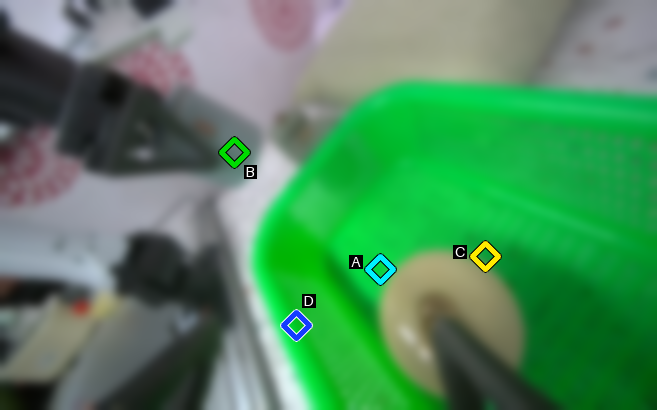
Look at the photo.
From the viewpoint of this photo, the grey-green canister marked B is 21.8 centimetres away.
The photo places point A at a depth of 27.3 centimetres.
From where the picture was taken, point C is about 22.3 centimetres away.
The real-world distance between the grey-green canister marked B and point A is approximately 20.0 centimetres.
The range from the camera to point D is 19.3 centimetres.
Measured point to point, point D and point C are 18.9 centimetres apart.
